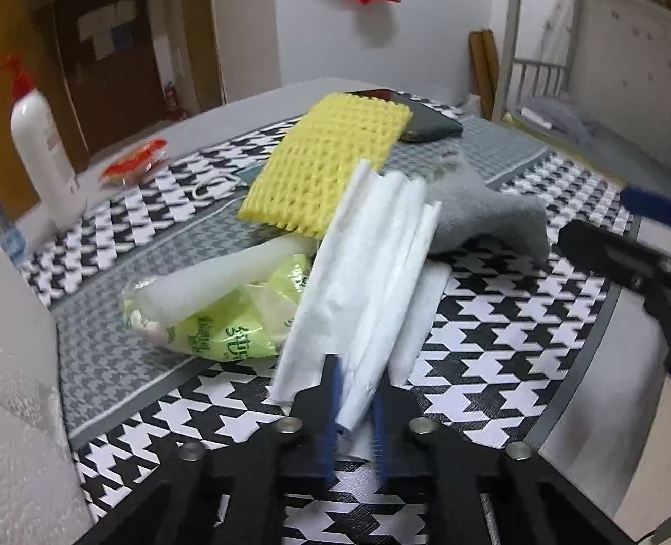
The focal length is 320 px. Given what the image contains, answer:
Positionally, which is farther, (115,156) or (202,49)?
(202,49)

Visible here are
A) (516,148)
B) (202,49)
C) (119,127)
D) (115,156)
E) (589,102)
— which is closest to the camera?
(516,148)

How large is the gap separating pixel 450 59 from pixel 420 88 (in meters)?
0.33

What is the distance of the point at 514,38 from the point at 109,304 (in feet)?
4.63

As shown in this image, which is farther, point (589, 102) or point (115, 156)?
point (589, 102)

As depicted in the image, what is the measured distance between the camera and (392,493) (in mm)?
64

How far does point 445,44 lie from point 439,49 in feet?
0.21

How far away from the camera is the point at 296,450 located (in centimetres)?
7.1

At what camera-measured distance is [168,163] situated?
0.956 ft

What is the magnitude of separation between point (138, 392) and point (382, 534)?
12.4 centimetres

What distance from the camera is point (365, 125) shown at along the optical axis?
173 mm

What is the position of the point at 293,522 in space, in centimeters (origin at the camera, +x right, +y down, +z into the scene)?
(-1.7, 9.0, 8.7)

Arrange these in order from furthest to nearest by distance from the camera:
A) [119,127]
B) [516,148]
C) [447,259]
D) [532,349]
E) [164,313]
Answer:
[119,127]
[516,148]
[447,259]
[532,349]
[164,313]

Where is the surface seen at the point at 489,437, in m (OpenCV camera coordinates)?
(0.061, 0.066, 0.103)

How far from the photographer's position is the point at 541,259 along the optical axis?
6.12 inches

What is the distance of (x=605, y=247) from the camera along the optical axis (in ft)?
0.27

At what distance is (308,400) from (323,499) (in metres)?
0.04

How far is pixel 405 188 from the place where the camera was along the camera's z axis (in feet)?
0.48

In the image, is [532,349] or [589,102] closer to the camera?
[532,349]

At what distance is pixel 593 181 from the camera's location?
0.24 m

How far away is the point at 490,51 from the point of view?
5.130 feet

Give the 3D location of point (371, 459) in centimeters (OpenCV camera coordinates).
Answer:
(1.2, 6.9, 10.1)

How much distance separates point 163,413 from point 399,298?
4.60 inches
